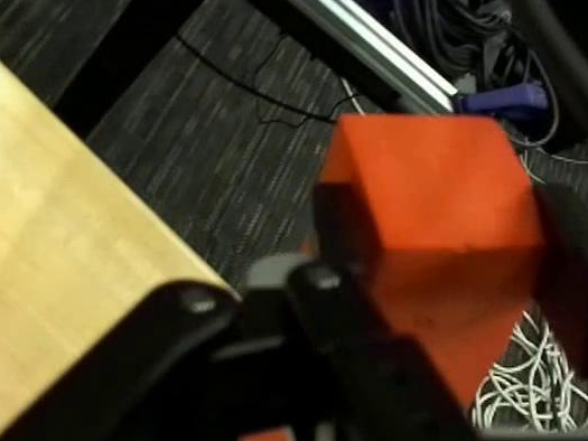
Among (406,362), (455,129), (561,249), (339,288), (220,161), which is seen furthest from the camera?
(220,161)

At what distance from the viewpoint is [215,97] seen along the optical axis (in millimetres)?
1924

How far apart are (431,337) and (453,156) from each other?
3.6cm

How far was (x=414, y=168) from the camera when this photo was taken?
0.16 metres

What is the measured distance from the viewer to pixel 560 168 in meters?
2.59

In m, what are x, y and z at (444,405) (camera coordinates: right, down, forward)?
(0.017, 0.020, 0.093)

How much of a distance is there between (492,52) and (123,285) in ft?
1.61

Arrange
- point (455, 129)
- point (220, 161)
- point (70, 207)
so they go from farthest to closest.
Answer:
point (220, 161), point (70, 207), point (455, 129)

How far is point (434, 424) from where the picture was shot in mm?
90

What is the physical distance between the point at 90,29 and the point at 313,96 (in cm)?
58.0

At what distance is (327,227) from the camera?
14.6cm

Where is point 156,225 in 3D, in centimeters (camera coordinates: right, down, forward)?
(-7.7, 0.2, 46.2)

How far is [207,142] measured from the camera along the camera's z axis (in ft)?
6.14

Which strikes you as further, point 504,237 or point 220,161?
point 220,161

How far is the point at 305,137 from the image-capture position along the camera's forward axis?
6.482 feet

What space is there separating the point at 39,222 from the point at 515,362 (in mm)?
1914

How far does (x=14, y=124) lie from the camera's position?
435 mm

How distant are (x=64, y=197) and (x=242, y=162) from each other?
1471mm

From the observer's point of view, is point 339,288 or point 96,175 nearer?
point 339,288

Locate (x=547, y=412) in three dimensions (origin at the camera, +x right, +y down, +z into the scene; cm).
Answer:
(65.4, 49.3, 217.5)

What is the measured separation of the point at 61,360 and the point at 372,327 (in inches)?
13.05

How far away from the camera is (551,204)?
0.16m

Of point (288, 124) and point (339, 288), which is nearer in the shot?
point (339, 288)
